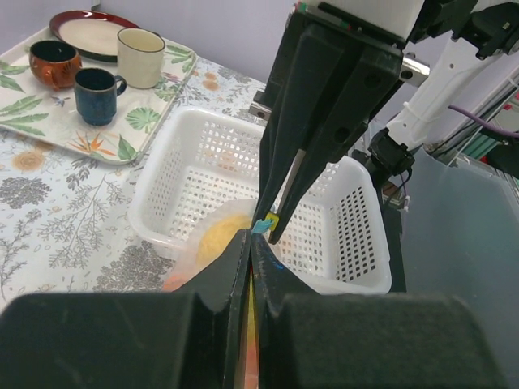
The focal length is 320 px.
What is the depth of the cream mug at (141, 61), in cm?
62.9
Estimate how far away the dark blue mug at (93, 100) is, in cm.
54.5
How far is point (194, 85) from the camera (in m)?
0.739
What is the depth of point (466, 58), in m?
0.453
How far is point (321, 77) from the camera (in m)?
0.161
